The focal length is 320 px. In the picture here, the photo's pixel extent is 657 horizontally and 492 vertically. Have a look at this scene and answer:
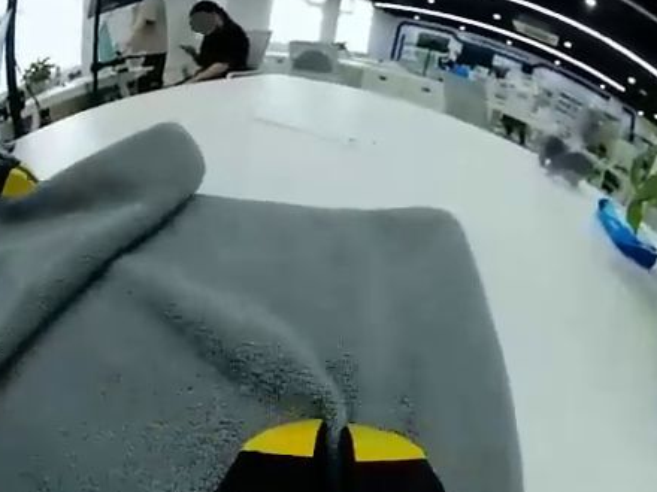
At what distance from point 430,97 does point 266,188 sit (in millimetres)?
2303

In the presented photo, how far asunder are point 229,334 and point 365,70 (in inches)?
107.75

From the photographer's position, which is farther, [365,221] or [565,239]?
[565,239]

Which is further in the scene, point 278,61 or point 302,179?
point 278,61

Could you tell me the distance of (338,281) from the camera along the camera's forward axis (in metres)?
0.172

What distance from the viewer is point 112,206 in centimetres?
17.4

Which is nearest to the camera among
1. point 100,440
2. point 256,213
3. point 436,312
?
point 100,440

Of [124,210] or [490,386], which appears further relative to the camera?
[124,210]

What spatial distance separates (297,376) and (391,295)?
0.071 metres

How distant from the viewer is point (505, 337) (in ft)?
0.569

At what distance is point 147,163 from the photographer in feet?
0.647

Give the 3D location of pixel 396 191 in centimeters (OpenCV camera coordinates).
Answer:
(6.9, -5.6, 31.5)

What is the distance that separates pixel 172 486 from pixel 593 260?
43.9 centimetres

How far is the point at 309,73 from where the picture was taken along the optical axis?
237.4cm

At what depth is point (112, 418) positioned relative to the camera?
9.2 cm

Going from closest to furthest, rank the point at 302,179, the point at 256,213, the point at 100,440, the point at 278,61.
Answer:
the point at 100,440 → the point at 256,213 → the point at 302,179 → the point at 278,61

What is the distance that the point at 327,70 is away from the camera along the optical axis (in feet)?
7.672

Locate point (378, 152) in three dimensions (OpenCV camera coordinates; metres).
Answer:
(0.067, -0.126, 0.409)

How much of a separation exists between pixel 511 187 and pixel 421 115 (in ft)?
1.281

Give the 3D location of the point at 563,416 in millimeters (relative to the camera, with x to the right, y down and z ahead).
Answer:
(138, 95, 126)

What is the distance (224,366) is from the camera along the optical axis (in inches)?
4.80

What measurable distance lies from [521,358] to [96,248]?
0.862 feet

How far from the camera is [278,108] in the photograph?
1.842ft
